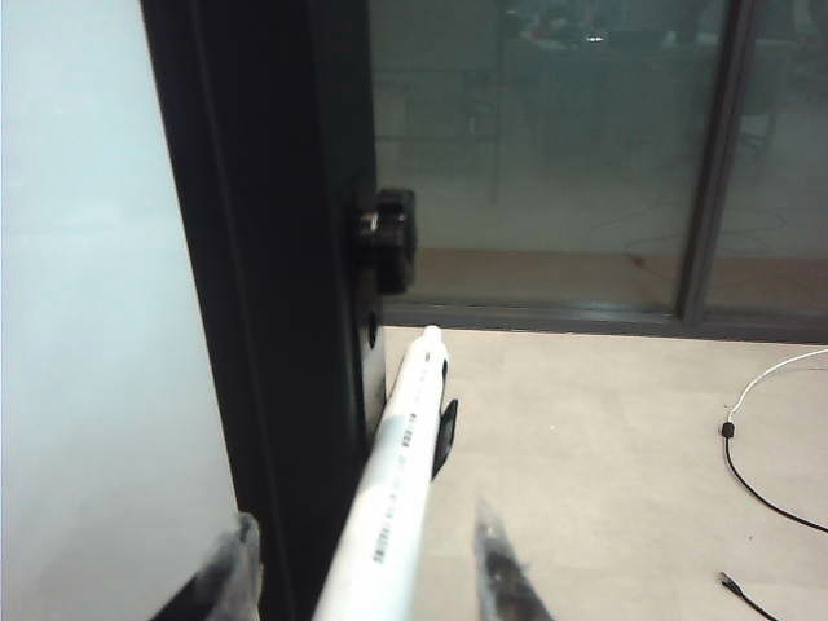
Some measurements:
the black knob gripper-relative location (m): 0.001 right, then 0.034 up, then 0.043 forward
